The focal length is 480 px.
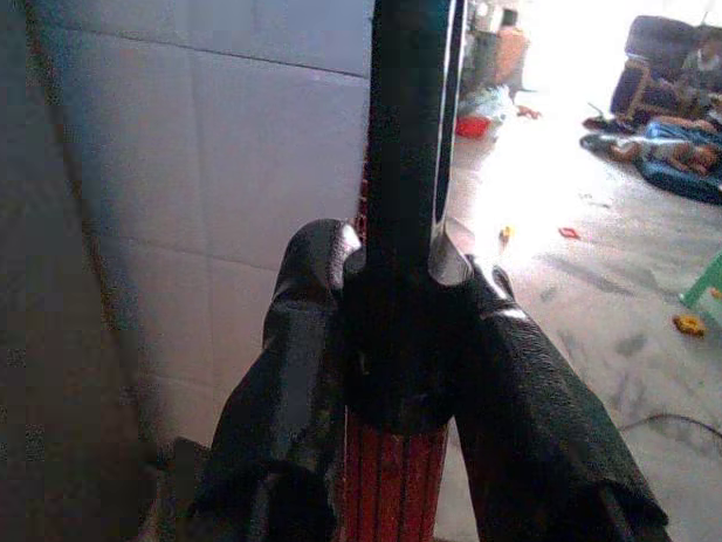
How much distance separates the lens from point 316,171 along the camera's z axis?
1.661ft

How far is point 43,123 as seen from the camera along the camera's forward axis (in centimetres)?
43.4

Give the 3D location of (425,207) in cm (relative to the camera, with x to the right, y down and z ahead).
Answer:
(0.9, -0.9, 6.9)

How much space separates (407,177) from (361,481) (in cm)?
6.4

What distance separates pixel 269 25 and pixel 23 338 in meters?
0.367

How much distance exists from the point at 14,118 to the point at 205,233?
22.0 cm

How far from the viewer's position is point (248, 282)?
0.603 metres

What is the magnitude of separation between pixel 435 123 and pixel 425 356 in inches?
1.44

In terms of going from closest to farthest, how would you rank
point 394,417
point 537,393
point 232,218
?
point 537,393
point 394,417
point 232,218

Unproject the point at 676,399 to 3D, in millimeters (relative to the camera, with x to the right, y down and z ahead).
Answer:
(796, 324, 1189)

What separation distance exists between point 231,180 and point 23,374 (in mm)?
273

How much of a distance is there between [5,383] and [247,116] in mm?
332

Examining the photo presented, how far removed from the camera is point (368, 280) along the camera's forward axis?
0.247ft

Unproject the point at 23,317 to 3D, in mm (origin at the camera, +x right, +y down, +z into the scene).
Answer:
(-307, 43, 440)

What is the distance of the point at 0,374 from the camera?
0.420 meters

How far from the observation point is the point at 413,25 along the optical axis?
6.2cm

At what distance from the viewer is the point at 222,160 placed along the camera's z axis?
1.724 feet

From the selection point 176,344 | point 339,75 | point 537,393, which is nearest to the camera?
point 537,393

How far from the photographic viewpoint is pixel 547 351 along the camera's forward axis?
6.7 centimetres

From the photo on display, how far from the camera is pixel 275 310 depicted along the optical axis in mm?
79

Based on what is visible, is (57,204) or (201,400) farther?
(201,400)

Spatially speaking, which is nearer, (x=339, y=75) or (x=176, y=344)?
(x=339, y=75)
